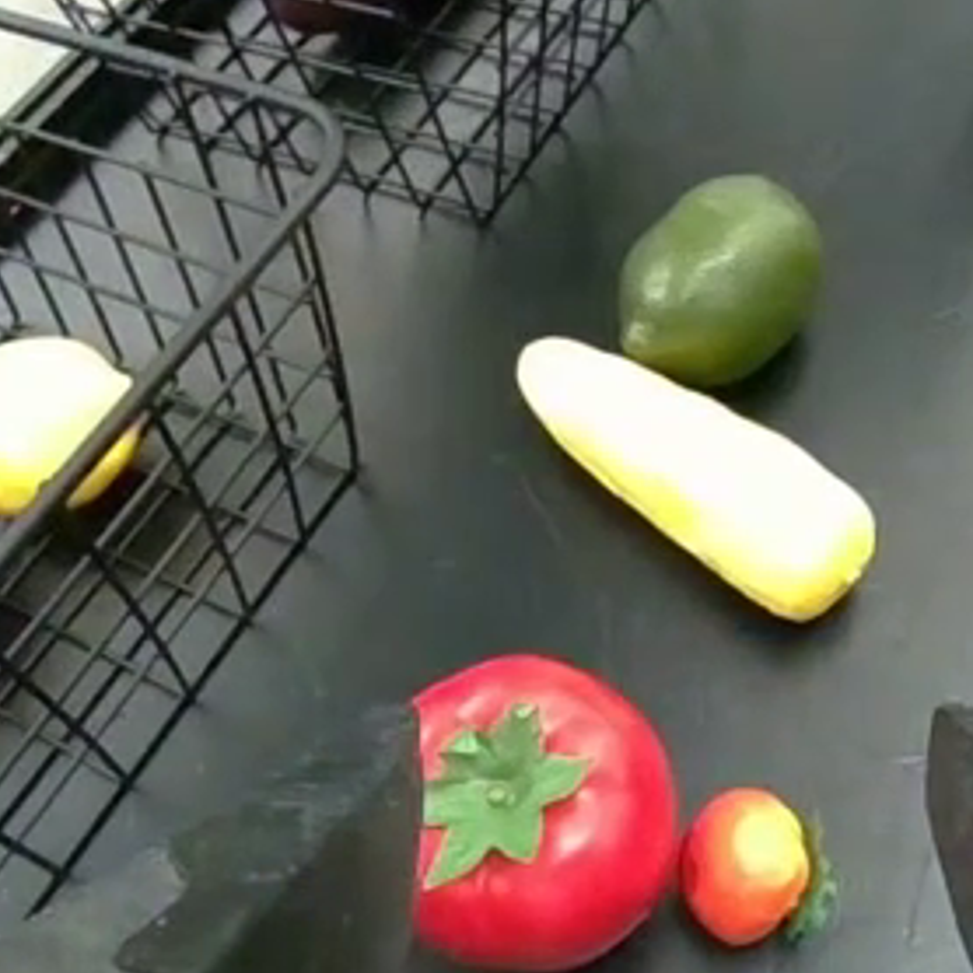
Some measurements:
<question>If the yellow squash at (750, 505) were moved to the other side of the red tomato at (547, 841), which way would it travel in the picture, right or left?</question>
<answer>left</answer>
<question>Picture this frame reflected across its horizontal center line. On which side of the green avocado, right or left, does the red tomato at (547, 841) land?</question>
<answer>left</answer>
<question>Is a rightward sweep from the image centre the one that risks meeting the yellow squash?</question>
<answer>yes</answer>
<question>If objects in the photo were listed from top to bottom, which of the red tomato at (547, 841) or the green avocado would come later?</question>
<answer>the red tomato</answer>
